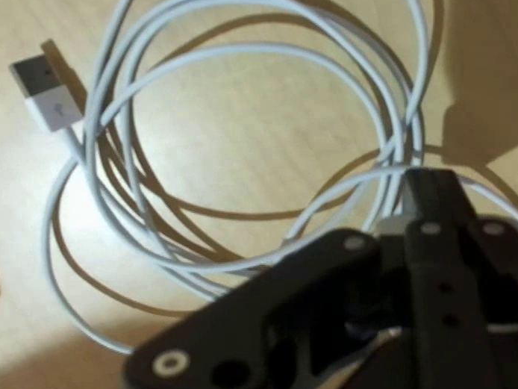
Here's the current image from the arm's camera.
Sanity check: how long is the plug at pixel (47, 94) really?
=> around 2.6 centimetres
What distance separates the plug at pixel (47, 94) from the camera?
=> around 18.6 centimetres
